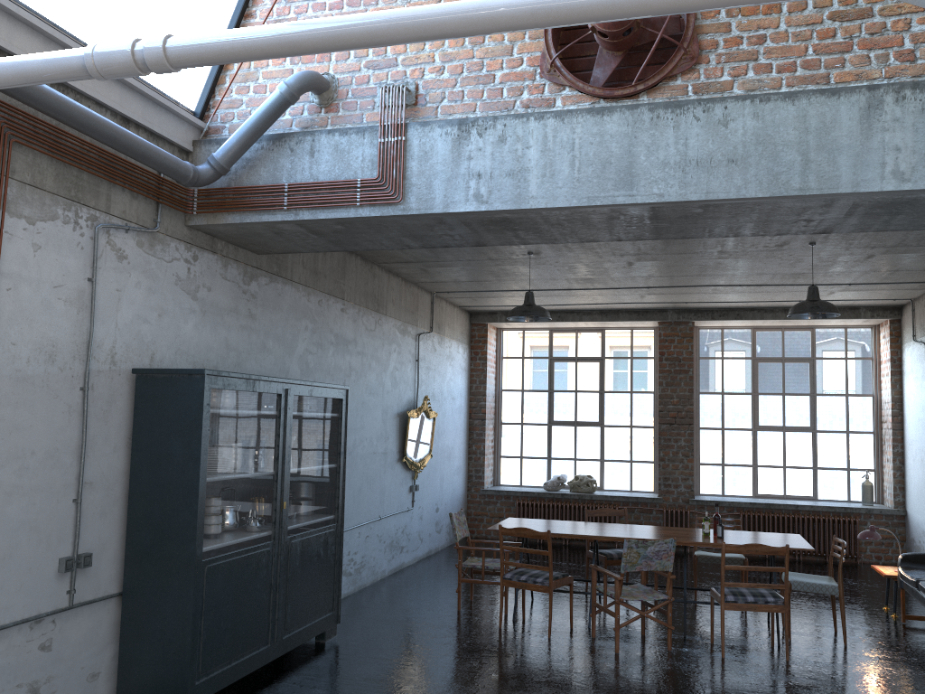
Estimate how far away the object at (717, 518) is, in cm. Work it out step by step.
Opposite edges: (717, 503), (718, 538)
Actual span ~ 35.5 cm
Apparent span = sqrt((718 - 717)**2 + (538 - 503)**2) = 35 px
Focal length ~ 800 px
Distance from the camera = focal length * actual span / apparent span = 800 * 35.5 / 35 = 811.4 cm
